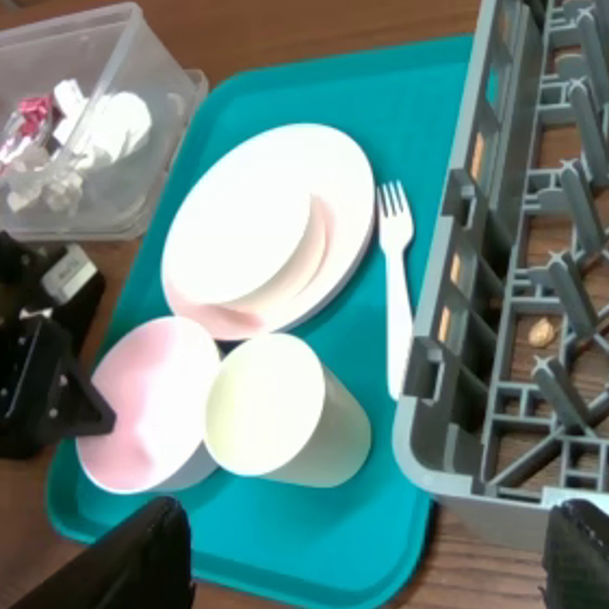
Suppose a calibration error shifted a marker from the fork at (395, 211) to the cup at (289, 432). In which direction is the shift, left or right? left
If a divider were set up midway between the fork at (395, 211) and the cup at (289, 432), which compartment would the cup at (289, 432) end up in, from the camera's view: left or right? left
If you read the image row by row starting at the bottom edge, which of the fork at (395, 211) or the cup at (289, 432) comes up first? the cup
